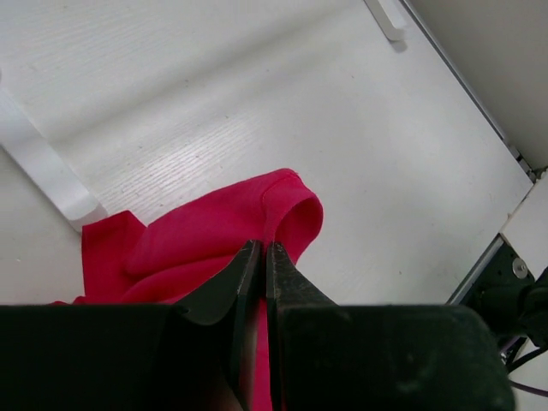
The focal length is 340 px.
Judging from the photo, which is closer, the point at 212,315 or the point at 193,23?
the point at 212,315

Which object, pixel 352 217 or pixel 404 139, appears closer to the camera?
pixel 352 217

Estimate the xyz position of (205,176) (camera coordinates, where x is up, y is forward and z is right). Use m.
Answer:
(0.036, 0.356, -0.076)

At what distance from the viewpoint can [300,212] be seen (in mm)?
164

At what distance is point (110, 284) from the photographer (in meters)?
0.29

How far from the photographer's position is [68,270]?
0.29 metres

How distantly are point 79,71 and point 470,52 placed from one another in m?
0.57

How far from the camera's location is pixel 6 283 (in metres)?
0.28

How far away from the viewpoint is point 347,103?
0.45 m

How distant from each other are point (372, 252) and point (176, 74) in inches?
12.11

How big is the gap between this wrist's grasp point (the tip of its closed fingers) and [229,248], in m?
0.04

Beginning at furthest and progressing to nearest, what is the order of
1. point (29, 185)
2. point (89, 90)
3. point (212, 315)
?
point (89, 90)
point (29, 185)
point (212, 315)

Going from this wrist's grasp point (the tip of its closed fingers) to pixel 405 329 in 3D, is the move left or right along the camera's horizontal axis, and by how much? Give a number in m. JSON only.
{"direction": "right", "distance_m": 0.018}

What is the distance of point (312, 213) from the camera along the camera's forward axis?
166 mm

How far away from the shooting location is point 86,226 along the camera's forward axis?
287mm

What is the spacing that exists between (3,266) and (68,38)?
0.755 ft

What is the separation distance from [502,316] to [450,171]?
0.20 metres

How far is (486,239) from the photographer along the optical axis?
18.92 inches

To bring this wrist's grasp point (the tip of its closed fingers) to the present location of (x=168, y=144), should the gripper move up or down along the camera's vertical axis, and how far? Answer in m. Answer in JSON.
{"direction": "up", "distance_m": 0.085}

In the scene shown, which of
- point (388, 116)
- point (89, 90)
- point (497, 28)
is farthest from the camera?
point (497, 28)

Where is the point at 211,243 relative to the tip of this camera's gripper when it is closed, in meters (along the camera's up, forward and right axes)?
(-0.003, 0.041, -0.031)

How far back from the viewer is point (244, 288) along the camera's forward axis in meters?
0.09

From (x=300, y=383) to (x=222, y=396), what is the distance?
45mm

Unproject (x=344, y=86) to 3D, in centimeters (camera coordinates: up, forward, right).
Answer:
(16.6, 45.0, 9.2)

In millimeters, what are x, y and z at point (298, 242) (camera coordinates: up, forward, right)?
(-16, 170, 11)

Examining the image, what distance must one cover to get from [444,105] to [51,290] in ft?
1.82

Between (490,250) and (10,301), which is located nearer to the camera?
(10,301)
